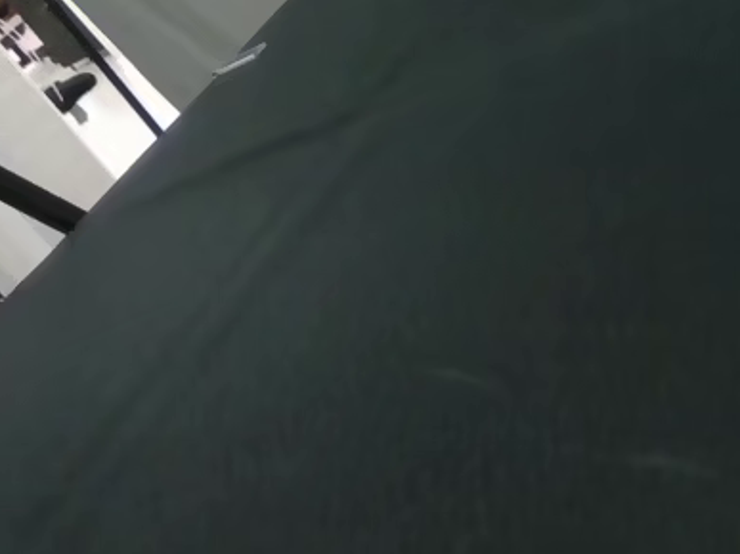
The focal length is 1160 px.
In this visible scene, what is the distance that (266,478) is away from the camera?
0.344 meters

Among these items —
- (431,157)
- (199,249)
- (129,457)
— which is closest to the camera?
(129,457)

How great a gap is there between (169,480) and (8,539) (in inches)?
3.02

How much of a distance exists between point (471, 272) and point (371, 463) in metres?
0.079

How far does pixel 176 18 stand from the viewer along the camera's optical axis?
2.440 metres

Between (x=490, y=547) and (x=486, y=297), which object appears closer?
(x=490, y=547)

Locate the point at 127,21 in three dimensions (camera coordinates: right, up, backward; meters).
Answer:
(-0.517, 0.547, -2.533)

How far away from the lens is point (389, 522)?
0.956 feet

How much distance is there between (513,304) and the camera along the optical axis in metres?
0.336

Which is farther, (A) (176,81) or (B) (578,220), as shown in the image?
(A) (176,81)

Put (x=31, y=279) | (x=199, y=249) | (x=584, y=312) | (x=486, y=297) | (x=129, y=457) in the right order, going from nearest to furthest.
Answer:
(x=584, y=312) < (x=486, y=297) < (x=129, y=457) < (x=199, y=249) < (x=31, y=279)

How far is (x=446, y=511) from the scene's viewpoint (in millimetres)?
281

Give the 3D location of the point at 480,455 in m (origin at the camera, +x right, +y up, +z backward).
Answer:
(0.028, -0.044, -0.289)

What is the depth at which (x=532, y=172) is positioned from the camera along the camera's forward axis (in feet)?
1.299

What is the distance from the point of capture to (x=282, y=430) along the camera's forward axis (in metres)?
0.361

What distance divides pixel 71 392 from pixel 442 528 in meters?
0.260

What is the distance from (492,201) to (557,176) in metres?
0.026

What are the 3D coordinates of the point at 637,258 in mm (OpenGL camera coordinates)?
(73, 5, -315)

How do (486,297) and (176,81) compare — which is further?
(176,81)

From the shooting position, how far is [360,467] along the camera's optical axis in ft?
1.044

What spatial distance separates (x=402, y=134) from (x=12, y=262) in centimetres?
254.8

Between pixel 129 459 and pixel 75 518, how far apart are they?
0.026 m

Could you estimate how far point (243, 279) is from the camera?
0.479 meters
